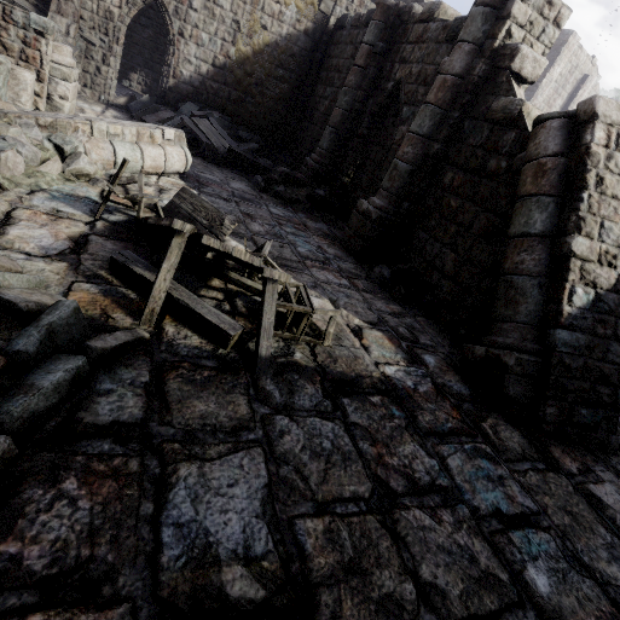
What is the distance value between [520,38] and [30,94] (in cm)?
1083

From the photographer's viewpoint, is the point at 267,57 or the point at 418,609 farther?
the point at 267,57

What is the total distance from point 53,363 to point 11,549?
4.07 feet

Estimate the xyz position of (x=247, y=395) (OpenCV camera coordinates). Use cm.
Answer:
(-62, 83, 374)

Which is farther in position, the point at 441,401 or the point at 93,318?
the point at 441,401

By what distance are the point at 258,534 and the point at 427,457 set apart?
6.88ft

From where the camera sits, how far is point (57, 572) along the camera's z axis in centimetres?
202

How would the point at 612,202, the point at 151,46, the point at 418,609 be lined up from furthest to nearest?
the point at 151,46 > the point at 612,202 > the point at 418,609

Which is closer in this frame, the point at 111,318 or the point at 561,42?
the point at 111,318

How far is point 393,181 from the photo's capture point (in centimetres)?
894

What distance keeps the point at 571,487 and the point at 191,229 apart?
5140 millimetres

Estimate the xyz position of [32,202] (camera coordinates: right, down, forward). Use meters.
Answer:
(-4.02, -1.55, 5.27)

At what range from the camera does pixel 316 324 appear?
18.4 feet

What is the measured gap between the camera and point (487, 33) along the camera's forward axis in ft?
25.0

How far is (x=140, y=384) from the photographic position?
10.8 ft

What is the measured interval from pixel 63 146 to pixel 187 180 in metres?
3.15

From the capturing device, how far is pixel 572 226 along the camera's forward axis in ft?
18.5

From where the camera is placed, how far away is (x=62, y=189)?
608cm

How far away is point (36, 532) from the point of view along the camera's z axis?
2114mm

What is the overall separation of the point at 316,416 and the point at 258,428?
0.69 metres

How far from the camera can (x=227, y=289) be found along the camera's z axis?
17.8 feet

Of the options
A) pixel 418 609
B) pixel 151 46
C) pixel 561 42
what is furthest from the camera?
pixel 561 42

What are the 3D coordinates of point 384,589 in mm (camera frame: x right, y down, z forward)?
(498, 1902, 2746)
